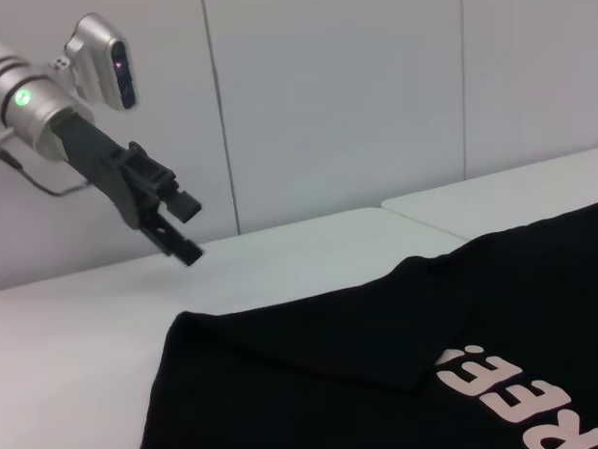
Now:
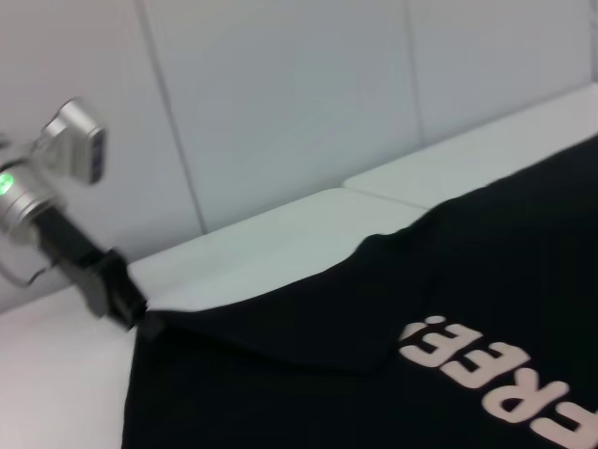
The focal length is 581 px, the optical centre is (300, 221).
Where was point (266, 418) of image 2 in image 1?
[296, 422]
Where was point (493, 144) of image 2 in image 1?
[537, 185]
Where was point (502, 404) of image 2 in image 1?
[543, 442]
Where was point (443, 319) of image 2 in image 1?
[481, 350]
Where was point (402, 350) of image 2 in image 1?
[439, 374]
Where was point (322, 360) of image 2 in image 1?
[355, 373]
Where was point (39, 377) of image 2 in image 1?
[68, 350]
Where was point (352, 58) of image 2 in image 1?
[408, 81]
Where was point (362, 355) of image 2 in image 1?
[397, 373]
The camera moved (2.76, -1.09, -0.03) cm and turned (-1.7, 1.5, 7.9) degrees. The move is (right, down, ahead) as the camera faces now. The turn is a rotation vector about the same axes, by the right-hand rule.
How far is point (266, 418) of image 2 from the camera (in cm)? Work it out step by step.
Same point in image 1: (296, 422)
Lens distortion: small
With the camera's turn undone = (296, 422) rotated by (1.7, -1.5, -7.9) degrees = (307, 403)
Disparity in x = 307 − 266 = 41 px
Pixels from centre = 307 − 300 = 7 px
Depth = (focal length × move right − pixels from centre × move ahead) ÷ disparity = (581 × 2.76 − 7 × (-0.03)) ÷ 41 = (1603.56 − (-0.21)) ÷ 41 = 1603.77 ÷ 41 = 39.1 cm
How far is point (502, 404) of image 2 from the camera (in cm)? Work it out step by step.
Same point in image 1: (543, 442)
Lens distortion: small
With the camera's turn undone = (543, 442) rotated by (1.7, -1.5, -7.9) degrees = (549, 387)
Disparity in x = 549 − 502 = 47 px
Pixels from centre = 549 − 300 = 249 px
Depth = (focal length × move right − pixels from centre × move ahead) ÷ disparity = (581 × 2.76 − 249 × (-0.03)) ÷ 47 = (1603.56 − (-7.47)) ÷ 47 = 1611.03 ÷ 47 = 34.3 cm
